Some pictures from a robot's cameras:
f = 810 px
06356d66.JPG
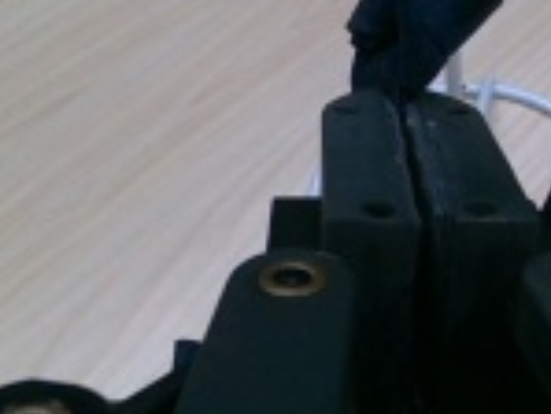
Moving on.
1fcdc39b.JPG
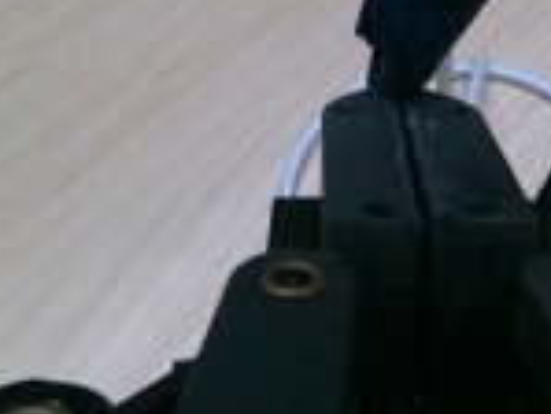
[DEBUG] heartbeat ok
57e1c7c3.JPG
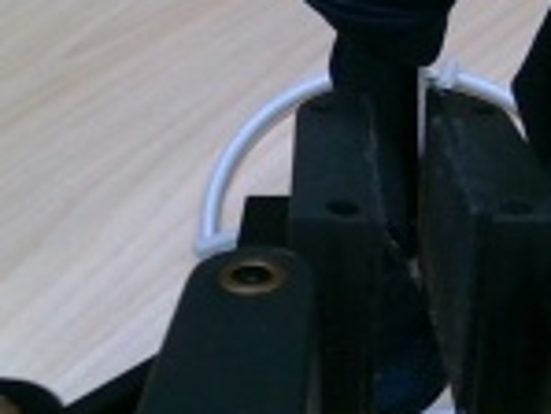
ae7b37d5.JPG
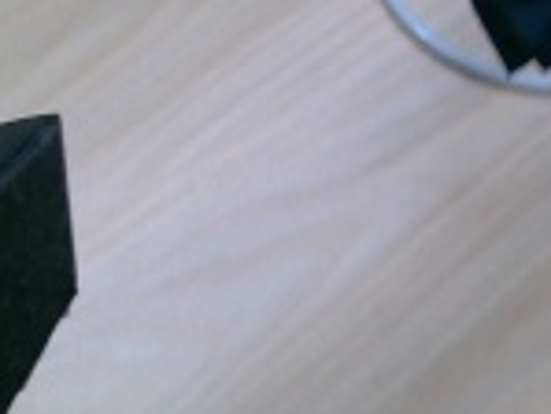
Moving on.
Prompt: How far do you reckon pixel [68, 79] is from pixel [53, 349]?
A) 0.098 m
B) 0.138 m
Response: A

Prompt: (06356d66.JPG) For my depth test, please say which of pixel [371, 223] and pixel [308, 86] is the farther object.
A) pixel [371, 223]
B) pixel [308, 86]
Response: B

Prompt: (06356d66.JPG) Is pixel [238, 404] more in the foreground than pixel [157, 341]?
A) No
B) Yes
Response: B

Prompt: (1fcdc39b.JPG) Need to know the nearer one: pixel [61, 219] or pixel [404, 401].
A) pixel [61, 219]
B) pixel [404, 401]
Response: B

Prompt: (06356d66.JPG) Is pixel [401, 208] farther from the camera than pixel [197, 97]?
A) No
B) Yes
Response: A

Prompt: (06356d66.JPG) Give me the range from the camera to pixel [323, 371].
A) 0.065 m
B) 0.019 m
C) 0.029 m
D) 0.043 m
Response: A

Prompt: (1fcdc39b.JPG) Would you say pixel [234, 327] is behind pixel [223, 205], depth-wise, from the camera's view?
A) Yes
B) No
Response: B

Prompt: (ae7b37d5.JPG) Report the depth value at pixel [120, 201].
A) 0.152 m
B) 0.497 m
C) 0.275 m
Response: C

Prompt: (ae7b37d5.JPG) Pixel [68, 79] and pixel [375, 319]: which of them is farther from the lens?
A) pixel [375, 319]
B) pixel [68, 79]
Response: B

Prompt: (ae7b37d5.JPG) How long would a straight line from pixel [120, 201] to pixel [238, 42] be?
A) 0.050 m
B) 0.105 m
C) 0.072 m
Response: C

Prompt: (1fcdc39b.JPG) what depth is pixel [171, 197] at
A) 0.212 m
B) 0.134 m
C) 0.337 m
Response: C

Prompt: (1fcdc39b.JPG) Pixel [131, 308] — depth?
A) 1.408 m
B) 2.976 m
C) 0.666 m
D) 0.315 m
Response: D

